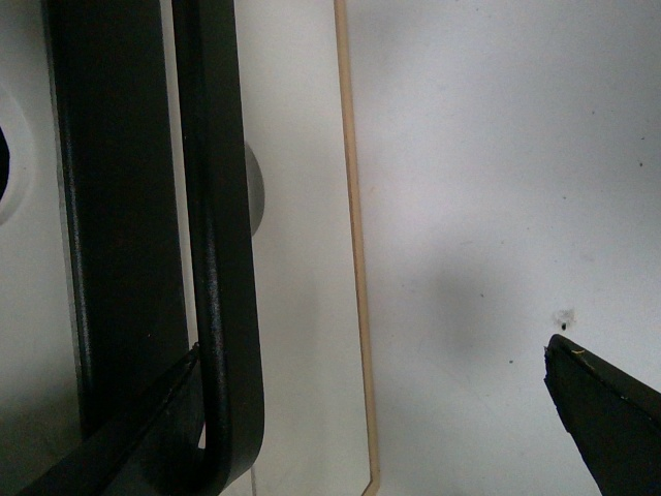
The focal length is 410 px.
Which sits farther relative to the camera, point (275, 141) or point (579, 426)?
point (275, 141)

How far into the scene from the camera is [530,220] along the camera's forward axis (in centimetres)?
20.4

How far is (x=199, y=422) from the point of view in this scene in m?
0.091

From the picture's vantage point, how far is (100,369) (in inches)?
3.51

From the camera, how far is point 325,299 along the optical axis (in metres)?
0.201

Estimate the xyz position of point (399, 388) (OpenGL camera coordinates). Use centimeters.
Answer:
(4.0, -7.9, -24.2)

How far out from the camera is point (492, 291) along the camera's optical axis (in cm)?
21.4

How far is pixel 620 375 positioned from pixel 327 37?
0.203m

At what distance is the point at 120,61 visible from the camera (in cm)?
9.6

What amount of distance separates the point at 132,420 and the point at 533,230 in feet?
0.634

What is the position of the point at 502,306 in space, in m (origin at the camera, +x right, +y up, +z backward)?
(0.089, -0.027, -0.213)

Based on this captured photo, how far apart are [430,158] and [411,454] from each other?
171 millimetres

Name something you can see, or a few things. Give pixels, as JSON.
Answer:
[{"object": "half-round notch", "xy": [254, 197]}]

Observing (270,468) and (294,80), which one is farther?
(294,80)

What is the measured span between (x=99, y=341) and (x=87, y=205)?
1.17 inches

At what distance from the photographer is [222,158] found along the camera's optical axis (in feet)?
0.275

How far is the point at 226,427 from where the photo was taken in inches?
3.24
